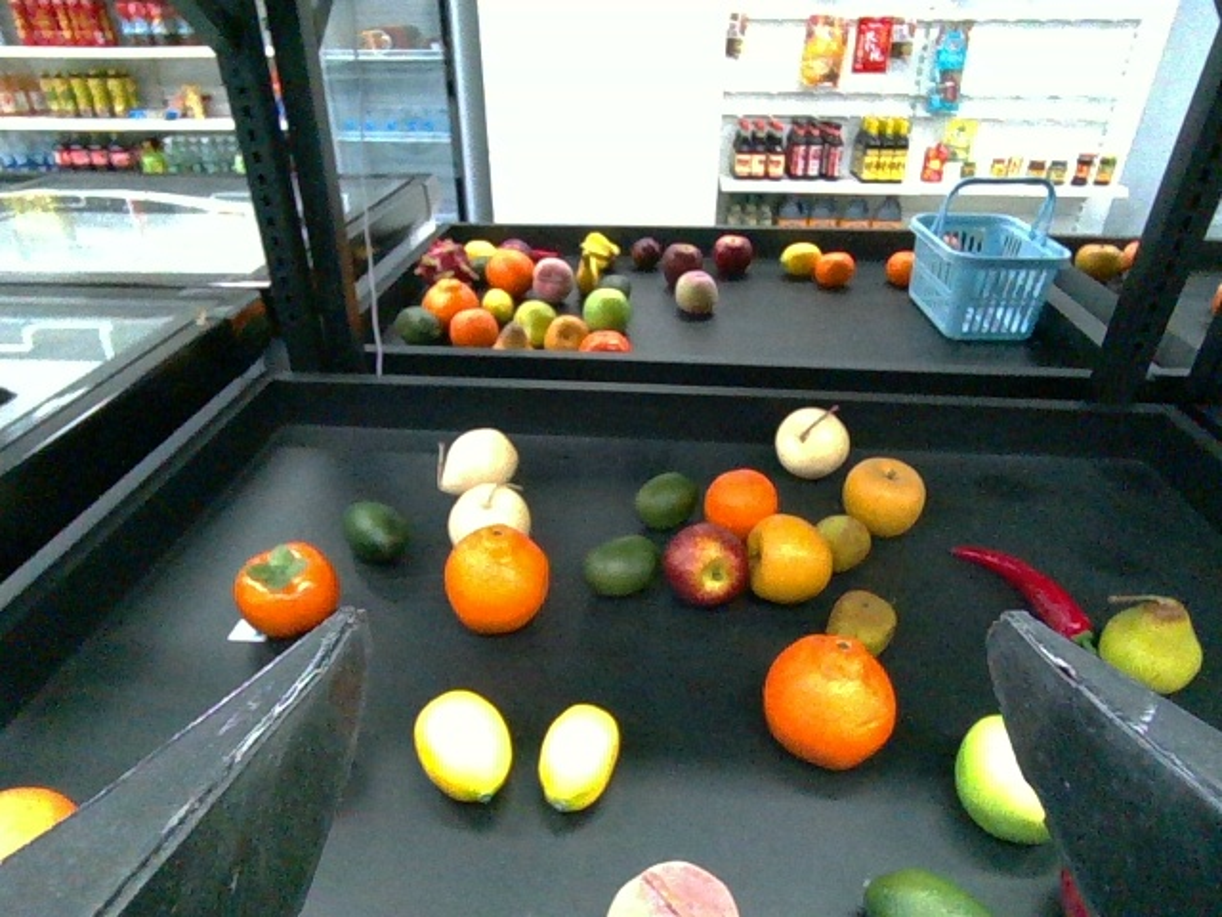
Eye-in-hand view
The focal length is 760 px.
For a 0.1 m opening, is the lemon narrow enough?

Yes.

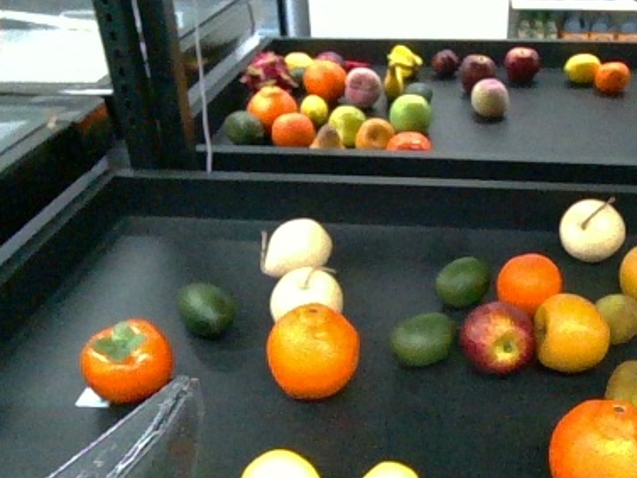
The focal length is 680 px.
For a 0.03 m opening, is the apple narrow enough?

No.

